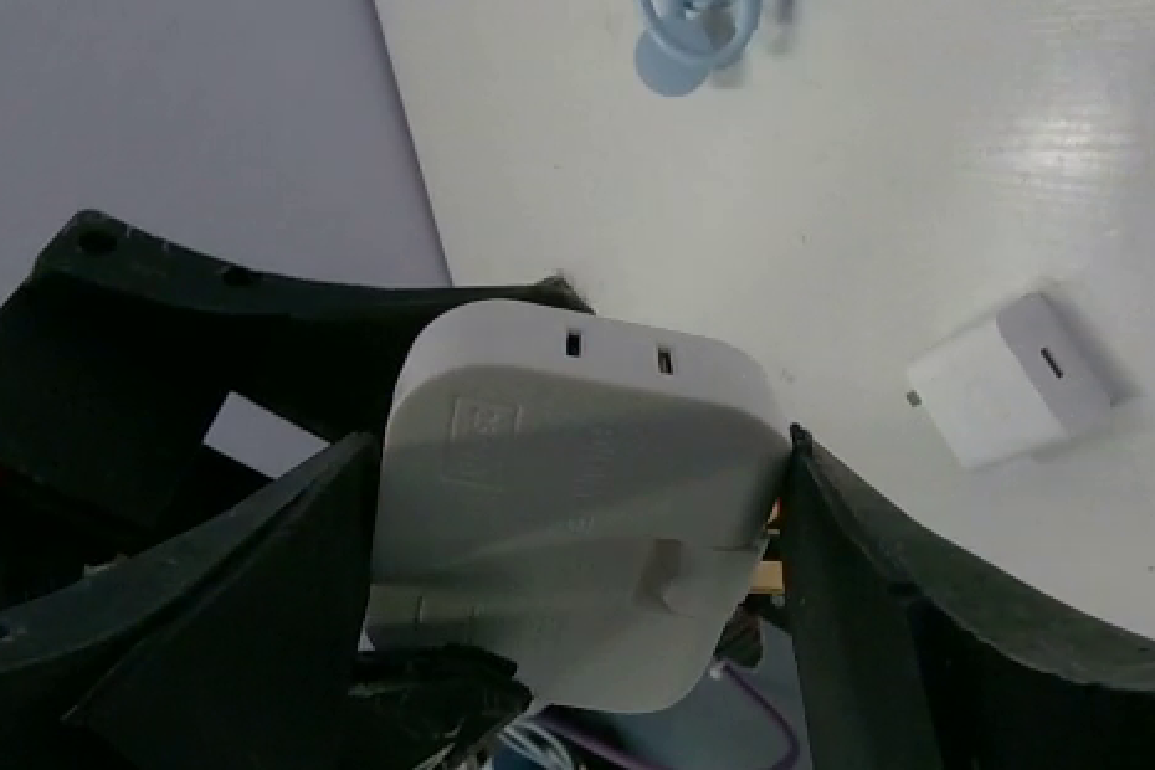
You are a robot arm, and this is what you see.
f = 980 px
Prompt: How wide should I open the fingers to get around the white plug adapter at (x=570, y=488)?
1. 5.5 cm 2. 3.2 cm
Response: 1. 5.5 cm

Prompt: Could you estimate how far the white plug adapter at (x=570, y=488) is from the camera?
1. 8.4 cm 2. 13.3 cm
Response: 2. 13.3 cm

